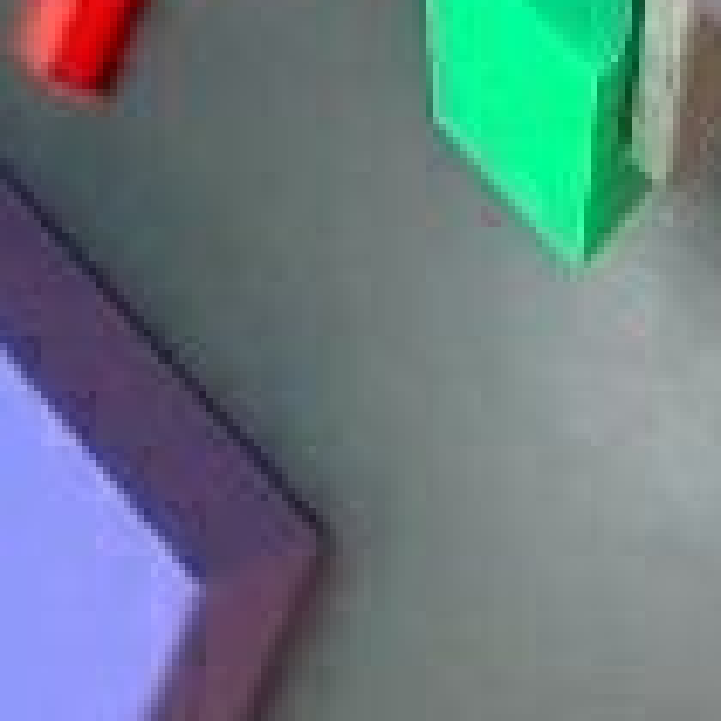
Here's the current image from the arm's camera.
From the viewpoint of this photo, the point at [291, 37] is 286 mm away.
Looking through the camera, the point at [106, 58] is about 312 mm away.
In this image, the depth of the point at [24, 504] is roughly 261 mm.
